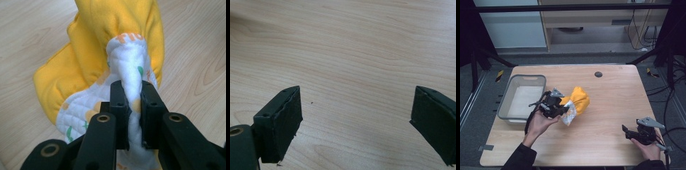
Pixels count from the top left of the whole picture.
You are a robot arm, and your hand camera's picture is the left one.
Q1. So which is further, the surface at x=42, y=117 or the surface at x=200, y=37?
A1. the surface at x=200, y=37

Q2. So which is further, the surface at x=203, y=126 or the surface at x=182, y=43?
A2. the surface at x=182, y=43

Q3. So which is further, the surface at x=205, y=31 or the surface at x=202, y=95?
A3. the surface at x=205, y=31

